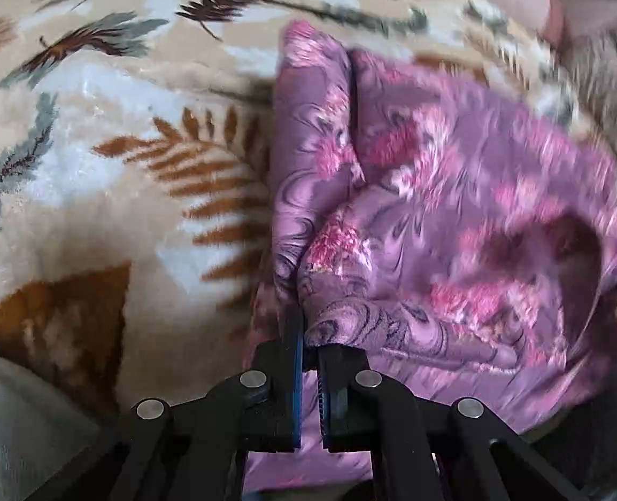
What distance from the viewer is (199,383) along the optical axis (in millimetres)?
153

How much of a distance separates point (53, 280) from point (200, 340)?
0.09 meters

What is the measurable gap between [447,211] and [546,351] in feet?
0.37

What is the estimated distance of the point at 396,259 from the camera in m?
0.17

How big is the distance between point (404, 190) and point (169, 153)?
5.64 inches

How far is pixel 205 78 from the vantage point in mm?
219

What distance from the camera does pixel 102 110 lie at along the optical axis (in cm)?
17.0

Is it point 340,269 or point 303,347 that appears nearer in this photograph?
point 303,347

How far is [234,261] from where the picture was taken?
17.6cm

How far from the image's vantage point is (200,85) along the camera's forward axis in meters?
0.22

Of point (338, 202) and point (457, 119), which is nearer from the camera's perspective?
point (338, 202)

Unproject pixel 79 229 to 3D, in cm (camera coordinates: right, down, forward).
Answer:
(-12.7, -1.0, 15.1)

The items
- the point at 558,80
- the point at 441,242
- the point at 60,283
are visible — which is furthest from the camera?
the point at 558,80

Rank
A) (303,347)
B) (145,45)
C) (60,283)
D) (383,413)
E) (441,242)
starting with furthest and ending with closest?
(145,45) > (441,242) > (60,283) > (303,347) > (383,413)

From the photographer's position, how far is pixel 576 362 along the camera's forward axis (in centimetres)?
17.8

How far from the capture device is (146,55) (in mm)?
216

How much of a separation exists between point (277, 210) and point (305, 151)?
0.03 m

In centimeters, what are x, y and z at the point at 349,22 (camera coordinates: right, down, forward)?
(5.0, -27.2, 32.3)

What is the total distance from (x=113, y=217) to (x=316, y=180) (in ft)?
0.37

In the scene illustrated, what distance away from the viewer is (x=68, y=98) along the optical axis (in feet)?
0.53

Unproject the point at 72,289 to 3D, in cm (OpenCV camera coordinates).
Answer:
(-12.4, 2.2, 14.1)

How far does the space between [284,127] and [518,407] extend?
21.5cm

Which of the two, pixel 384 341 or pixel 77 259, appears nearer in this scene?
pixel 384 341
